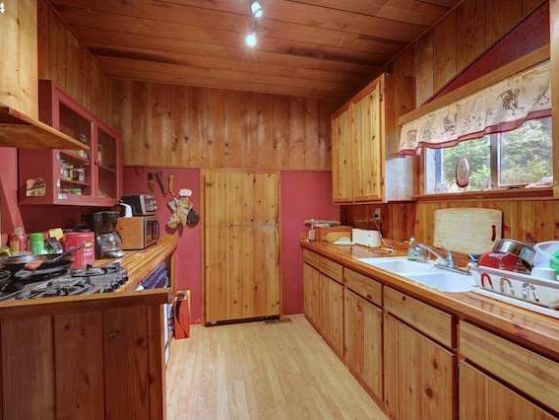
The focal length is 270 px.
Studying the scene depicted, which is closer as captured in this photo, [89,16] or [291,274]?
[89,16]

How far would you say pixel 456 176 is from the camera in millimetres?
1939

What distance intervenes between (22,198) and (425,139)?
102 inches

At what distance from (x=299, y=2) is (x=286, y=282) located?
272 cm

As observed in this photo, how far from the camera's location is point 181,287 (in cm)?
302

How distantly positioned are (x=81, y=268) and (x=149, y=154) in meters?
1.80

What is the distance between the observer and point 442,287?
1719 mm

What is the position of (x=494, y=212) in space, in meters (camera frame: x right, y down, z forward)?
(1.27, 0.01, 1.64)

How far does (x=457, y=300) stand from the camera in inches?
45.1

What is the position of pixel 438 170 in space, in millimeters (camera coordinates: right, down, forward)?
(1260, -317, 2185)

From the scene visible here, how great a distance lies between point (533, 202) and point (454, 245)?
52 centimetres

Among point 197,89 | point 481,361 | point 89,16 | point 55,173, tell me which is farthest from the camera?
point 197,89

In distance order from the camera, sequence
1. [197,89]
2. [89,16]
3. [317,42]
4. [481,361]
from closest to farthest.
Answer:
[481,361] → [89,16] → [317,42] → [197,89]

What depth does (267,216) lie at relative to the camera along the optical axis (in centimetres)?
323

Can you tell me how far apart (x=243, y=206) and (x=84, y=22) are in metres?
2.06

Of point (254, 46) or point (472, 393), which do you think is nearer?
point (472, 393)

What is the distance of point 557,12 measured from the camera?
111 centimetres

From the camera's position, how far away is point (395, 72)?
254 cm

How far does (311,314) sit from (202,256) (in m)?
1.37

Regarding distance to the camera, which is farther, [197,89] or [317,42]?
[197,89]

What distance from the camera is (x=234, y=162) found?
10.3ft

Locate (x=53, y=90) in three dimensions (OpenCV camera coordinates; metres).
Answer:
(-1.25, -0.66, 1.47)

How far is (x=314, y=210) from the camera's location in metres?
3.43
